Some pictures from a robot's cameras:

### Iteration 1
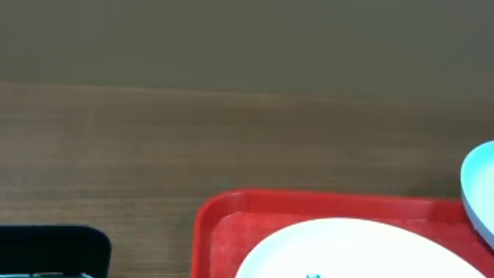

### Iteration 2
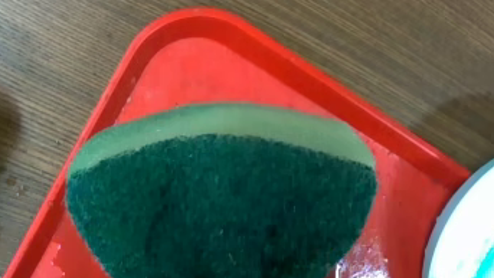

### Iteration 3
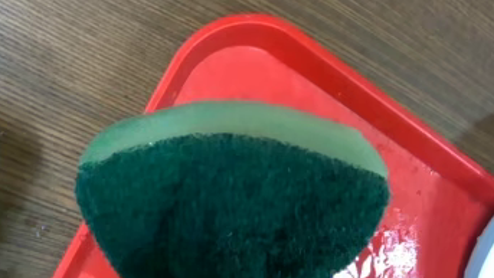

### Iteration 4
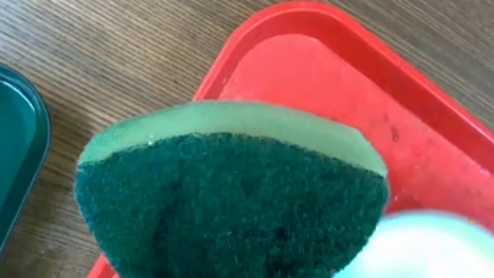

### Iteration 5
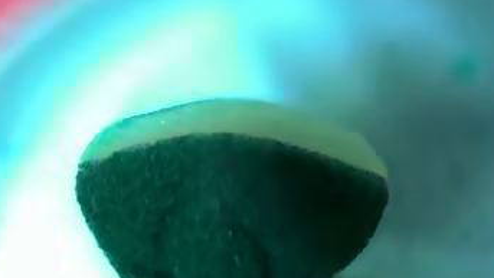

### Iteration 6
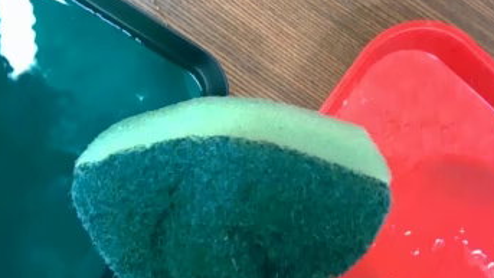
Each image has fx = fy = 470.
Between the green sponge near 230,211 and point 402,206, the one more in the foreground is the green sponge near 230,211.
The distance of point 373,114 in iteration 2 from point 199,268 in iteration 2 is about 235 millimetres.
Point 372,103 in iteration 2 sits 318 millimetres from the camera.
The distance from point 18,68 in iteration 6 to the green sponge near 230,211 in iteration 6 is 202 millimetres.
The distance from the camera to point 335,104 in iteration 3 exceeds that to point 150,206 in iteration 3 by 186 millimetres.
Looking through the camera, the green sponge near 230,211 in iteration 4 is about 80 millimetres away.
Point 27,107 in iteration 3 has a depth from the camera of 215 millimetres.
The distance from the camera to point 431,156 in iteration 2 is 316 millimetres.
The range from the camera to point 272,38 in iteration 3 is 246 millimetres.
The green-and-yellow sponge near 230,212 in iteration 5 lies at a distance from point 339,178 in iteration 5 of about 22 millimetres.
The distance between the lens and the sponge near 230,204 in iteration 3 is 86 millimetres.
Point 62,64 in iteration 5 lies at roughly 109 millimetres from the camera.
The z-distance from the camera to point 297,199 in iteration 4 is 82 millimetres.
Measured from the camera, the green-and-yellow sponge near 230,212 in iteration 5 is 80 millimetres away.
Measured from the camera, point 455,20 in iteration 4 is 278 millimetres away.
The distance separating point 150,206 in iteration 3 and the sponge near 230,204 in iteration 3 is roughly 15 millimetres.
